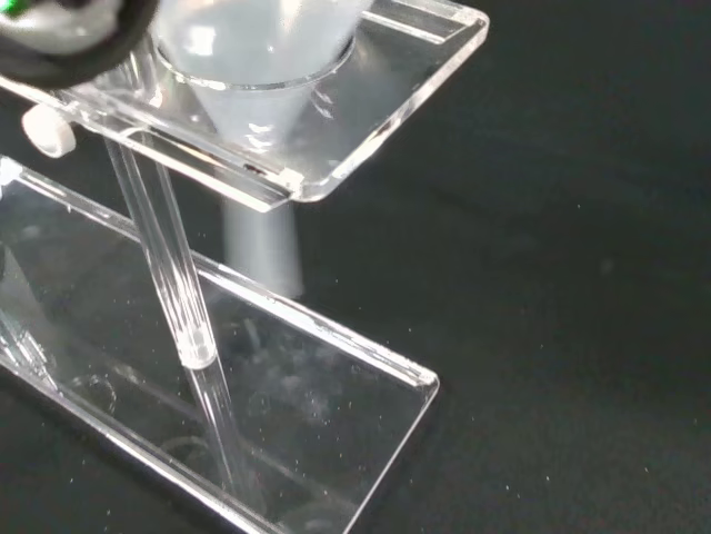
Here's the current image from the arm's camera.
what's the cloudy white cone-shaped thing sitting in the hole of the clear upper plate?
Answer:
a plastic funnel
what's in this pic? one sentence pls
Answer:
A clear plastic stand on a dark surface holds a whitish translucent funnel in its upper plate, with part of a dark rounded object at the top left corner.
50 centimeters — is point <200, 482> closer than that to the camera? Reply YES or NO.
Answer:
YES.
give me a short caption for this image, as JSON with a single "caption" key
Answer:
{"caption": "Translucent funnel held in a clear plastic stand on a black surface"}
